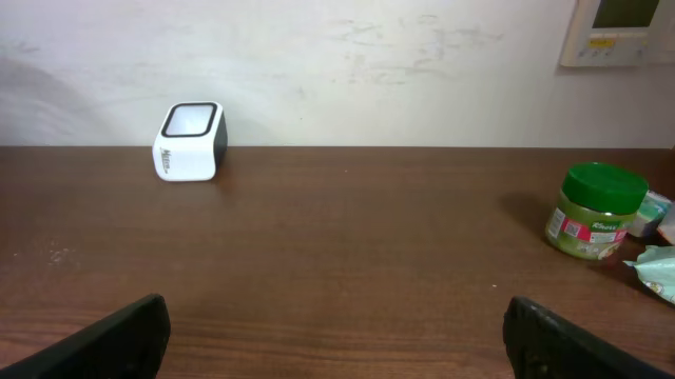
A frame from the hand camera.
In camera coordinates, the green-lidded jar @ x=603, y=191 has a depth of 31.6 centimetres.
The left-right offset of the green-lidded jar @ x=603, y=191 with respect to the end effector is 25.0 centimetres right.
